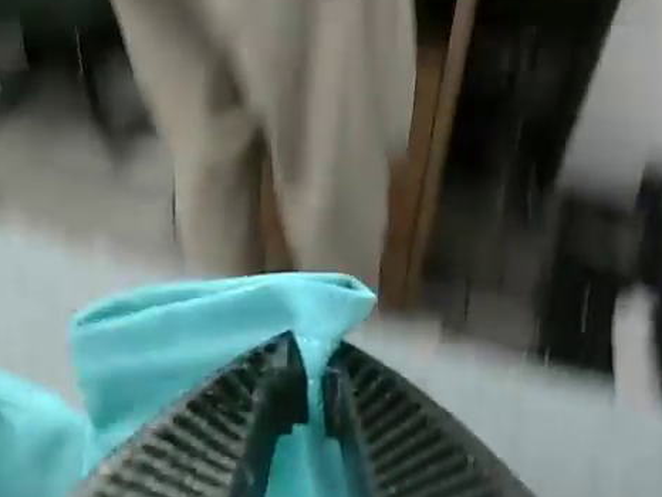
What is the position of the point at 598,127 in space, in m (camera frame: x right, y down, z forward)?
(0.599, -0.272, 1.428)

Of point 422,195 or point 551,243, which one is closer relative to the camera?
point 422,195

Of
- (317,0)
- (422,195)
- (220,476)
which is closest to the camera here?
(220,476)

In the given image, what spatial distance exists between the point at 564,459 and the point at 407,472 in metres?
0.372

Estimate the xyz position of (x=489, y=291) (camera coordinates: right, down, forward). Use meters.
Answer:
(0.341, 0.093, 1.377)

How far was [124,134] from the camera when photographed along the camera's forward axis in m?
1.722

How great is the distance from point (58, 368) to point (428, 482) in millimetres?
446

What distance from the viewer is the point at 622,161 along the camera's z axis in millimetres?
1418

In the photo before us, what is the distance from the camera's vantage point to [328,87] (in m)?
0.707

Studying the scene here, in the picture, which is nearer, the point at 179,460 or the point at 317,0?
the point at 179,460

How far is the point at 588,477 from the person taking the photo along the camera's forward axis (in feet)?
1.347

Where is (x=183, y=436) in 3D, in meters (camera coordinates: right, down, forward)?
(-0.022, 0.029, 0.099)

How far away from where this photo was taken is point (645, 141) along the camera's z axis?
1.344 meters

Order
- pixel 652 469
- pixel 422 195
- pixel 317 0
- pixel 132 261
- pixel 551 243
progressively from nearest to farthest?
pixel 652 469 < pixel 132 261 < pixel 317 0 < pixel 422 195 < pixel 551 243

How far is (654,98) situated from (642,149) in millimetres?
120

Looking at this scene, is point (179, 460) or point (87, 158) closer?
point (179, 460)

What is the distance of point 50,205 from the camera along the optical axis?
1.539 m

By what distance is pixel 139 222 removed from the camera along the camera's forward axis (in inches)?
58.57

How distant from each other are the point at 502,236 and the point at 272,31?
0.949 m

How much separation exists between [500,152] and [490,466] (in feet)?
4.870

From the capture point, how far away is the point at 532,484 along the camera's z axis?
0.410 metres

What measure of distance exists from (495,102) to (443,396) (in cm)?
108.4

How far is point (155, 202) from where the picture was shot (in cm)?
153.5
